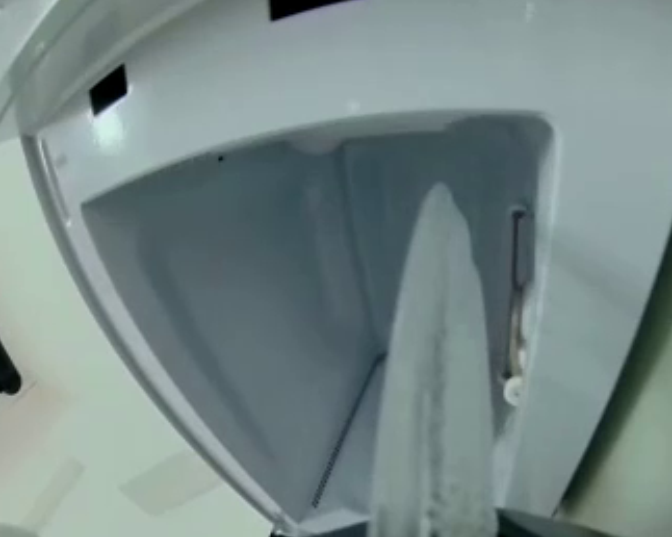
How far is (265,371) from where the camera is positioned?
0.237 meters

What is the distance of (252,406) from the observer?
0.225 meters

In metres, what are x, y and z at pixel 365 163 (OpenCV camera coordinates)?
(0.025, -0.104, 0.322)

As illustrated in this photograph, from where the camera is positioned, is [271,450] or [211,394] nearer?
[211,394]

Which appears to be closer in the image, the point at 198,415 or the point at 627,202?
the point at 627,202

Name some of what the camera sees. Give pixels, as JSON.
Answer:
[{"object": "glass turntable plate", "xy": [435, 446]}]

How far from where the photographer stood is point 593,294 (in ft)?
0.225

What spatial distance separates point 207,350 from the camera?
198 mm

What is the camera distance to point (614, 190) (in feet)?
0.184

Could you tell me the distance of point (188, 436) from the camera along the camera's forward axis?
0.658 ft

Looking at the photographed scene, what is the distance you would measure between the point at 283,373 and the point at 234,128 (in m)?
0.200

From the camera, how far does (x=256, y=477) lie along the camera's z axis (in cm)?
21.6

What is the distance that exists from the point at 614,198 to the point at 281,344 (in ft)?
0.781

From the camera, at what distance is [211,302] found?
0.664 ft

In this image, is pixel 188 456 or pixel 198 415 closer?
pixel 198 415

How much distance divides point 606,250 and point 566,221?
0.014 meters

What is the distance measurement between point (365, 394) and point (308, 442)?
12.2 centimetres

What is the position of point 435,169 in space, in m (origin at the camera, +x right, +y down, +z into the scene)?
(0.090, -0.099, 0.302)
